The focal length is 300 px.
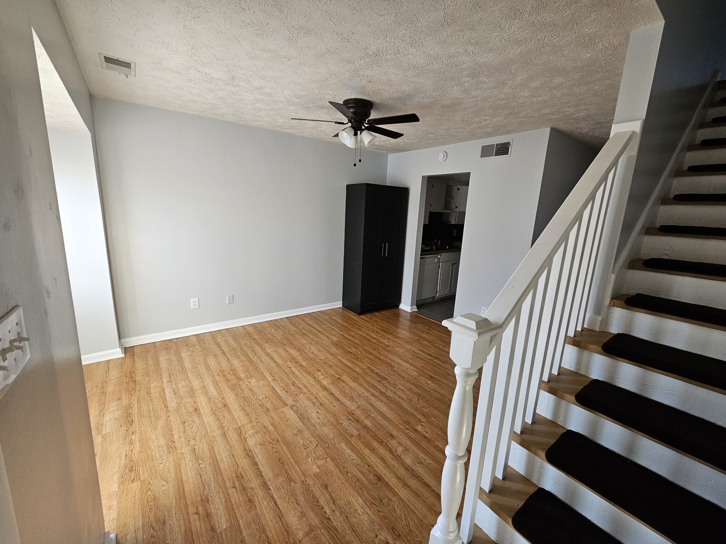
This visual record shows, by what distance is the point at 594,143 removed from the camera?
145 inches

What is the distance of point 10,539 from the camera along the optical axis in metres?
0.50

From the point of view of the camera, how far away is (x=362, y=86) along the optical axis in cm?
230

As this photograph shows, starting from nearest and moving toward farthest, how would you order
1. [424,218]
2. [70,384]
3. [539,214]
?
1. [70,384]
2. [539,214]
3. [424,218]

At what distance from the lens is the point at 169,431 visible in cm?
210

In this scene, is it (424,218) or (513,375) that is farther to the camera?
(424,218)

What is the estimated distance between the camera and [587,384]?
137 centimetres

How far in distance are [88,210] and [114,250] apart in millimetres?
474

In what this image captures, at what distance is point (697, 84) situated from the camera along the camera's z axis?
207cm

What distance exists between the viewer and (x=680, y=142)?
6.66 feet

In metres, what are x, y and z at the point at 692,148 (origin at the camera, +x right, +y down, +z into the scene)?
(2.32, -0.87, 2.12)

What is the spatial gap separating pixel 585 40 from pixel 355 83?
1411mm

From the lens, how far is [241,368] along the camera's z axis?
2939 millimetres

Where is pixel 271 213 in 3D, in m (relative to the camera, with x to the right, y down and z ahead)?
(-1.20, -0.77, 3.94)

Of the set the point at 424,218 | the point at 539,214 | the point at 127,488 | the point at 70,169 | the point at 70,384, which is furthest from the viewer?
the point at 424,218

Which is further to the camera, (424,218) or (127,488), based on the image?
(424,218)

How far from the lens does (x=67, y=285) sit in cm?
114

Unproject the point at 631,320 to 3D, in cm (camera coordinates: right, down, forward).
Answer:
(138, 25, 154)

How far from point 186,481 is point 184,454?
0.23 m

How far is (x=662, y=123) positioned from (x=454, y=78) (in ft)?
4.04

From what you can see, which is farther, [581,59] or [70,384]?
[581,59]

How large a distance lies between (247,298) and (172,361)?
3.83 feet

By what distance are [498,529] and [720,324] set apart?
1.29 meters
